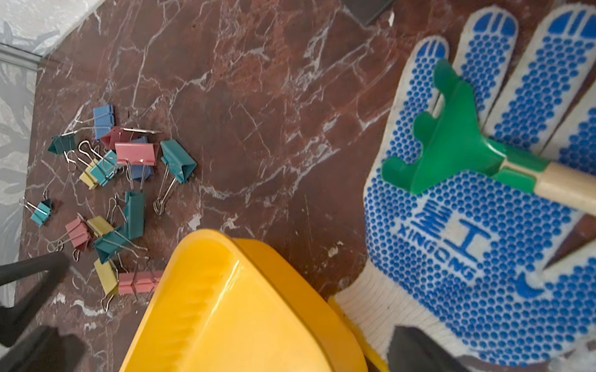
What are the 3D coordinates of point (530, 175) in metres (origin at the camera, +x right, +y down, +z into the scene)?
(0.114, -0.007, 0.205)

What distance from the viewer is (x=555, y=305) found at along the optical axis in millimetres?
214

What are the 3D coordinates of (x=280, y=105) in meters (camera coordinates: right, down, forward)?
(-0.018, -0.069, 0.313)

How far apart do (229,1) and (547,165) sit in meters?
0.306

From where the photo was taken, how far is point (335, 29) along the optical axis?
0.289m

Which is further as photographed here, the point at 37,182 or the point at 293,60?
the point at 37,182

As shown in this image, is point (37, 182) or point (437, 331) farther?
point (37, 182)

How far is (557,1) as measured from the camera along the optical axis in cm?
22.0

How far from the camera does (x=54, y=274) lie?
22.6 cm

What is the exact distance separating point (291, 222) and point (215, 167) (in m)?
0.104

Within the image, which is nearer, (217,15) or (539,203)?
(539,203)

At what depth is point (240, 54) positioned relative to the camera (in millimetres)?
342

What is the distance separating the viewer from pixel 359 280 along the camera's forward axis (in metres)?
0.263

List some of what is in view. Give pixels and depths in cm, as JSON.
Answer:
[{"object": "green toy rake", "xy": [450, 148], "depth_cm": 23.3}, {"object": "tray", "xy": [222, 365], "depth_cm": 32.2}, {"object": "clips", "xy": [105, 168], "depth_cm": 44.1}]

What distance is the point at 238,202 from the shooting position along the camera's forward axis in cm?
33.2

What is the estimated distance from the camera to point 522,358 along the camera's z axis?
0.724ft

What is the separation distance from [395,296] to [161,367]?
9.05 inches

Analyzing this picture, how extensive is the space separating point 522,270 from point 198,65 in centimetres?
32.7
